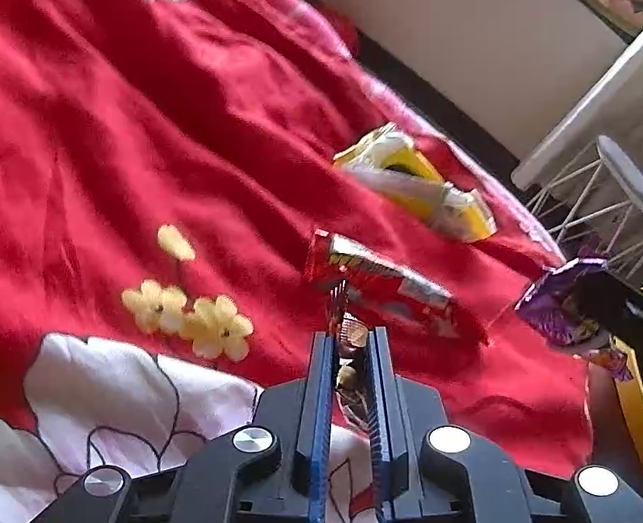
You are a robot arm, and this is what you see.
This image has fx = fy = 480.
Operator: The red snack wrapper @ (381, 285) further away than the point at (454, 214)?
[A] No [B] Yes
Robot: [A]
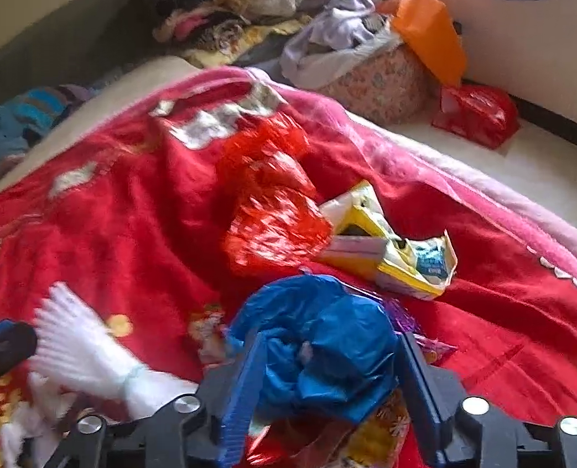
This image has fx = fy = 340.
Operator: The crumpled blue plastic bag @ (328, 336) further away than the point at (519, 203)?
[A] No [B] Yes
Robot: [A]
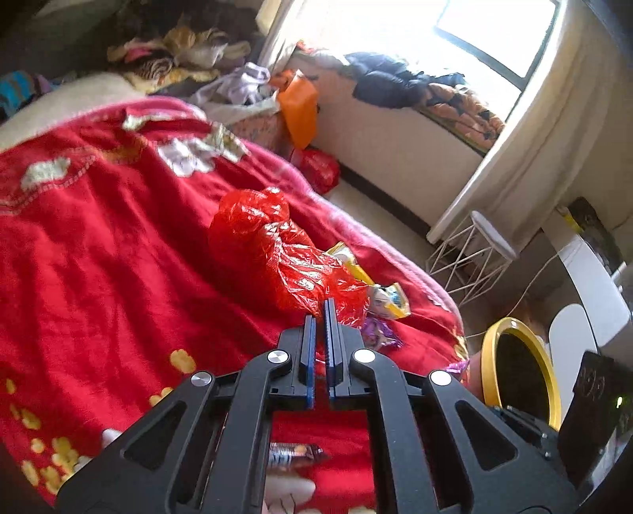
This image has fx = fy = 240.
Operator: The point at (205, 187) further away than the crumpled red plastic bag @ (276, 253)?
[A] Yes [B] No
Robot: [A]
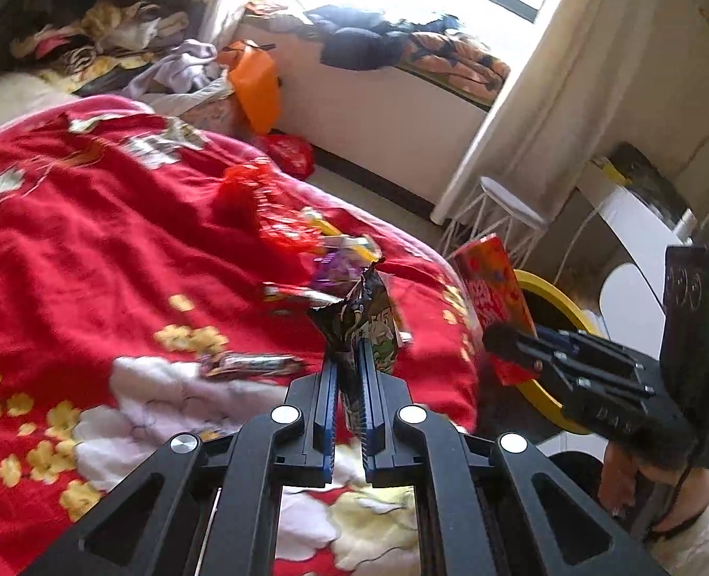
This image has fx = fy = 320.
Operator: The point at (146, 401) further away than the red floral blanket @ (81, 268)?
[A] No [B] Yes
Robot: [A]
